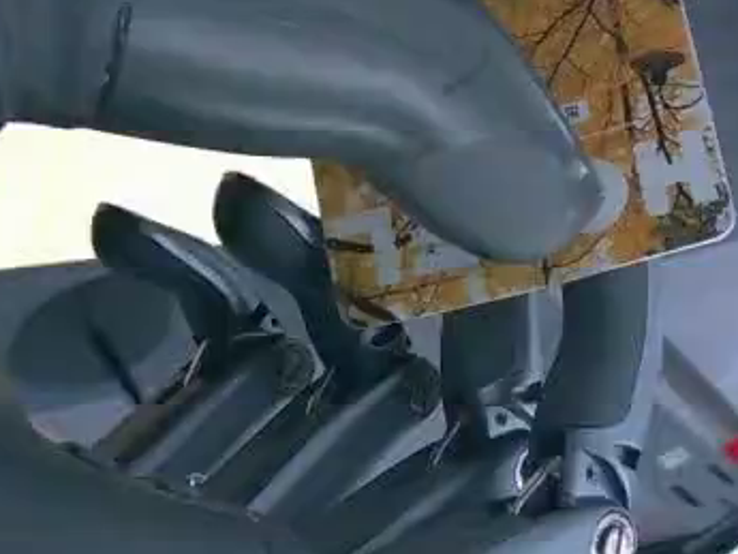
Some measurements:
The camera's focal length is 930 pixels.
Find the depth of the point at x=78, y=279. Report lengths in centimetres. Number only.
167.9
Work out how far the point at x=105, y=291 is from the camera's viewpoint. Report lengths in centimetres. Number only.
174.0
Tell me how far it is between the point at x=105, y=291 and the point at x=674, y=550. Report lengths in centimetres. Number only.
106.8
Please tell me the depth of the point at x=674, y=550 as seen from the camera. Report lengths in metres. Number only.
1.275
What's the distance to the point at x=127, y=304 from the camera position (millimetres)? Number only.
1791
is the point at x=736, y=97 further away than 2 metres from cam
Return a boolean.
True
